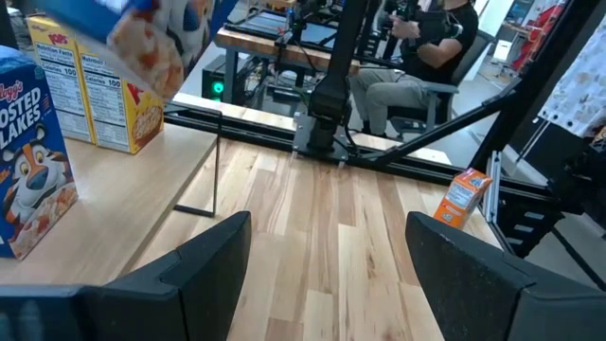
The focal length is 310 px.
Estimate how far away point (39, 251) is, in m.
0.220
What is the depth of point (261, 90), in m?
2.648
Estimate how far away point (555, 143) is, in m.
2.673
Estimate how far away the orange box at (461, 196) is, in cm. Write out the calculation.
True span: about 5.4 cm
Edge pixels: (448, 189), (476, 206)
Span in pixels = sqrt((476 - 448)^2 + (206 - 189)^2) = 33 px
Depth = focal length * true span / span in pixels = 310 * 5.4 / 33 = 50.7 cm
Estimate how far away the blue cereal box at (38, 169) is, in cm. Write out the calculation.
True span: about 12.5 cm
Edge pixels: (38, 66), (38, 241)
Span in pixels = 241 - 66 = 175 px
Depth = focal length * true span / span in pixels = 310 * 12.5 / 175 = 22.1 cm
